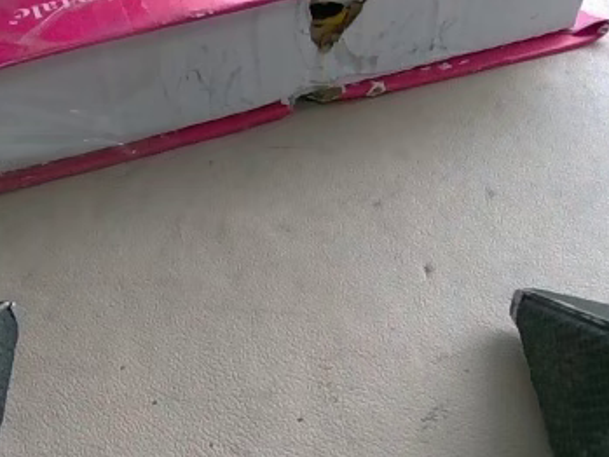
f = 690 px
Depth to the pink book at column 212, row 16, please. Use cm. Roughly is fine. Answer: About 12 centimetres
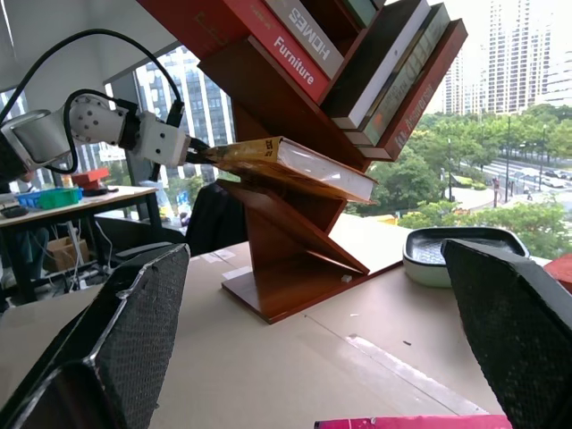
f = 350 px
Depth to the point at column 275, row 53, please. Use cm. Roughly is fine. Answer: About 37 centimetres
